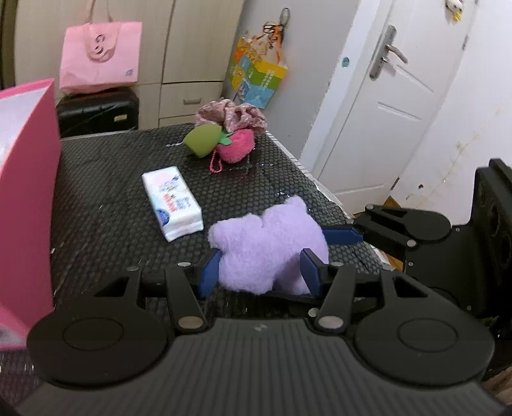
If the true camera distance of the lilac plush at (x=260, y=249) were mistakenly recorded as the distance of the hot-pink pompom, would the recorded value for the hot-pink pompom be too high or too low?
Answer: too low
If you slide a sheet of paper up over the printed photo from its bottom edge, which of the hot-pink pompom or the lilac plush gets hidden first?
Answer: the lilac plush
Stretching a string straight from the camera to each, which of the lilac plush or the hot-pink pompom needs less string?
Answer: the lilac plush
